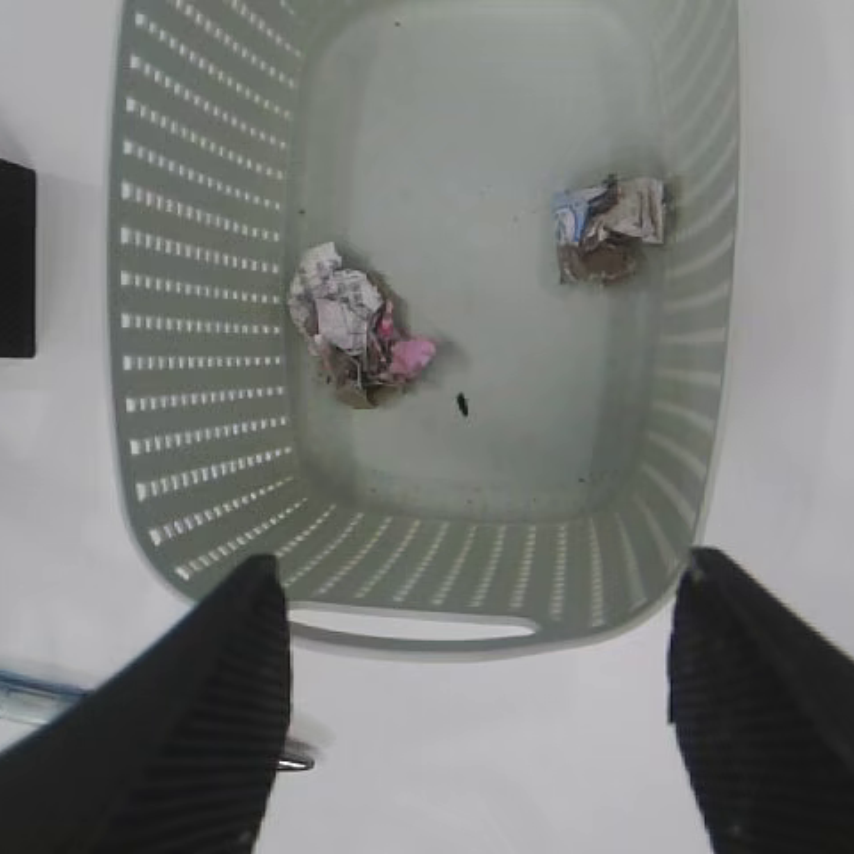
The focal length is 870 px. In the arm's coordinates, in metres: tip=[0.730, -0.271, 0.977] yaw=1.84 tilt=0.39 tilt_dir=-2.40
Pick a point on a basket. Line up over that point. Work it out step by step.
Basket: pixel (410, 132)
Spot straight below the gripper: (562, 427)
Error right in the image ≈ -0.055 m
Error up in the image ≈ 0.103 m
Image right, in the arm's axes = (cos(yaw), sin(yaw)) = (cos(1.84), sin(1.84)) = (-0.266, 0.964)
Image up, in the arm's axes = (-sin(yaw), cos(yaw)) = (-0.964, -0.266)
Move = error right × image right + error up × image up = -0.055 × (-0.266, 0.964) + 0.103 × (-0.964, -0.266) = (-0.085, -0.080) m
New position = tip + move = (0.730, -0.271) + (-0.085, -0.080) = (0.645, -0.351) m
Length of the move = √((-0.085)² + (-0.080)²) = 0.117 m
Already lined up (within 0.02 m)? 0.117 ≥ 0.02, so no
